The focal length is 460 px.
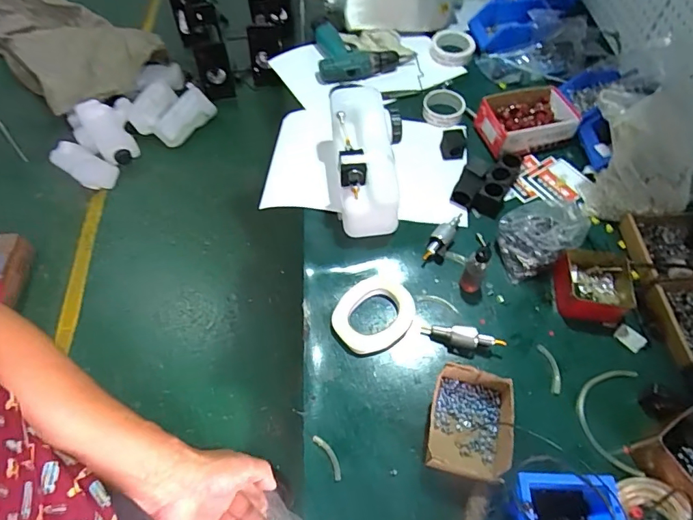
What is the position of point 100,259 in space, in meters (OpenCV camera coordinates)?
(-0.870, -0.002, 1.619)

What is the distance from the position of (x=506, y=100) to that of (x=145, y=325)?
128.6 cm

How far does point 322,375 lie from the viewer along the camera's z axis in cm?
68.8

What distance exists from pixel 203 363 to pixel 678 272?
128.4 cm

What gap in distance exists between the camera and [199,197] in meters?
1.73

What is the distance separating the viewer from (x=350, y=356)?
0.71 meters

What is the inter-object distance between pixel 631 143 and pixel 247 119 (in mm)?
1489

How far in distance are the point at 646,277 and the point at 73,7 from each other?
8.256ft

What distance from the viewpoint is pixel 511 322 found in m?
0.73

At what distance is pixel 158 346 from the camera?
4.920ft

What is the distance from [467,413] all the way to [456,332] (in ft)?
0.39

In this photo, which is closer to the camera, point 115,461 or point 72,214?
point 115,461

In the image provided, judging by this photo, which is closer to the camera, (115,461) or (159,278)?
(115,461)

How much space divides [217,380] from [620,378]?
1.14 m

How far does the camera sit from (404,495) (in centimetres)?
60.3

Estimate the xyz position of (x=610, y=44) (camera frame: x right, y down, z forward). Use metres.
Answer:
(0.640, -0.524, 1.106)

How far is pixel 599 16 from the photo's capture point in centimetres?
141.1

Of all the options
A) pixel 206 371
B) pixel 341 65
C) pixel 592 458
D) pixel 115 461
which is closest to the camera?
pixel 115 461

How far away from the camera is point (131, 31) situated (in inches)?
82.26

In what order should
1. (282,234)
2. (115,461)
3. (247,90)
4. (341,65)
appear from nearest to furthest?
1. (115,461)
2. (341,65)
3. (282,234)
4. (247,90)

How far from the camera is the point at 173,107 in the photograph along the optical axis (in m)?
1.88

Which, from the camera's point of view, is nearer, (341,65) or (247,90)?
(341,65)

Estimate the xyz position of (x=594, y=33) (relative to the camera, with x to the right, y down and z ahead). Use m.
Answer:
(0.607, -0.553, 1.115)
